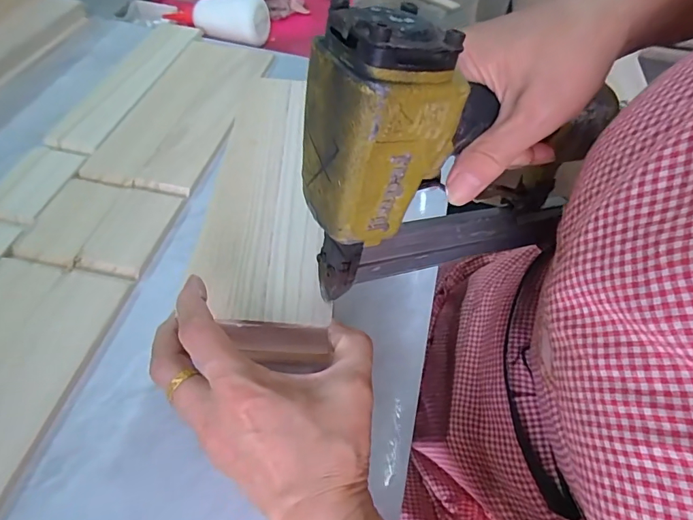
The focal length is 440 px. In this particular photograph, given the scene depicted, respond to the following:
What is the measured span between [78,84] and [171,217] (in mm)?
278

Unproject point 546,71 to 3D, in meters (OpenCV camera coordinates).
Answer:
(0.094, -0.089, 0.208)

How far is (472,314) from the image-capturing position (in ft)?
1.272

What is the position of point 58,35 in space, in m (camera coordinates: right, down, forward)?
(-0.376, -0.293, 0.576)

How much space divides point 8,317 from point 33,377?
5.3 cm

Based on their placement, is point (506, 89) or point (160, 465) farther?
point (160, 465)

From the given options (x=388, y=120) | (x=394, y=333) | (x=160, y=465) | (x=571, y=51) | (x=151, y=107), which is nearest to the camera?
(x=388, y=120)

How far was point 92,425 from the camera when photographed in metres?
0.296

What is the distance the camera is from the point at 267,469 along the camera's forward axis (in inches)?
8.73

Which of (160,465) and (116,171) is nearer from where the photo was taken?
(160,465)

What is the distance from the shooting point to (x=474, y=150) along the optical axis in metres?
0.230

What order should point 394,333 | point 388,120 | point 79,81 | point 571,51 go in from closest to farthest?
point 388,120
point 571,51
point 394,333
point 79,81

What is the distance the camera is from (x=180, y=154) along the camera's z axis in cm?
45.5

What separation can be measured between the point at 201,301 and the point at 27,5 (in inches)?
22.45

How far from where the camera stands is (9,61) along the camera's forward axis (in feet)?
1.727

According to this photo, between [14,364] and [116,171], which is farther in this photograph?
[116,171]

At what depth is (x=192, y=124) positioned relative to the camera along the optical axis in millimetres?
483

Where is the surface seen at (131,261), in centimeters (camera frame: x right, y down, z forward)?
(-18.1, 0.1, 37.3)

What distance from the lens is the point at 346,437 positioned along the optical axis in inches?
8.98

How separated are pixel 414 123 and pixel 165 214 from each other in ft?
0.967

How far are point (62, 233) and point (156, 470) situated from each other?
0.745 ft

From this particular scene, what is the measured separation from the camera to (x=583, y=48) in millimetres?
209

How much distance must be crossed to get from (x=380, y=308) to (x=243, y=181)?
6.07 inches
